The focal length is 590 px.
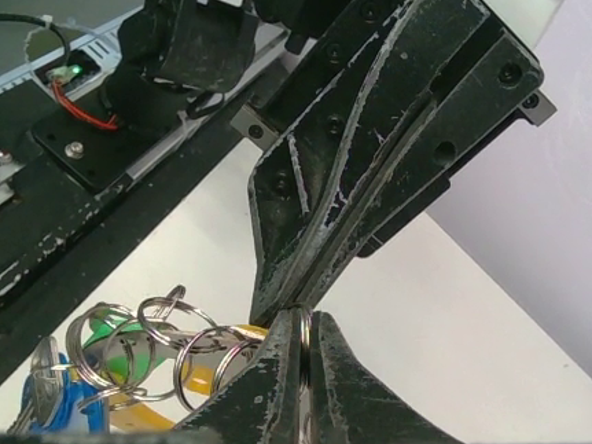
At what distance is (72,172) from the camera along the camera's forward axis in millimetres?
473

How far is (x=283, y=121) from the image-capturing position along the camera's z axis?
236 mm

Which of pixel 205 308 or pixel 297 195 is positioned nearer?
pixel 297 195

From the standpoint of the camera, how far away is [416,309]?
65.4cm

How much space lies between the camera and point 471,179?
2.605 ft

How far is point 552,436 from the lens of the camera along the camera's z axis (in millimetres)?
685

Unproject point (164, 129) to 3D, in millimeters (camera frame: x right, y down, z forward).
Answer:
(-118, -82, 540)

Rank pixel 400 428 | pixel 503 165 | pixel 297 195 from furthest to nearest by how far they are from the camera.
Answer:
pixel 503 165 > pixel 297 195 > pixel 400 428

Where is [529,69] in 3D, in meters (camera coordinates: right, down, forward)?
(0.077, -0.050, 0.195)

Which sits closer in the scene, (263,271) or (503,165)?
(263,271)

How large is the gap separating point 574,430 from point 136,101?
0.646 metres

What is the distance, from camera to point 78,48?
0.550 meters

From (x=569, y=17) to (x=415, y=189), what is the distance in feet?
1.836

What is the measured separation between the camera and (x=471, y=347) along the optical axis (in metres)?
0.681

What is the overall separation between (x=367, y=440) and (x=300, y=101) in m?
0.175

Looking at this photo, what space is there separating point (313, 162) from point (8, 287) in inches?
10.96

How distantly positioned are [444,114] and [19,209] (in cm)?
34.4

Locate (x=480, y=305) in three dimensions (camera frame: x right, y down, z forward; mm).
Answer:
(233, 106, 735)

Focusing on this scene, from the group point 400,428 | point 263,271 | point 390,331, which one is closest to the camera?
point 400,428

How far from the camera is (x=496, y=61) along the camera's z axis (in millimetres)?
195

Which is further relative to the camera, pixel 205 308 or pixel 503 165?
pixel 503 165

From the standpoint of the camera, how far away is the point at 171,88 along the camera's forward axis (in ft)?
1.613

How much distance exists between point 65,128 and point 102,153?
3.4cm
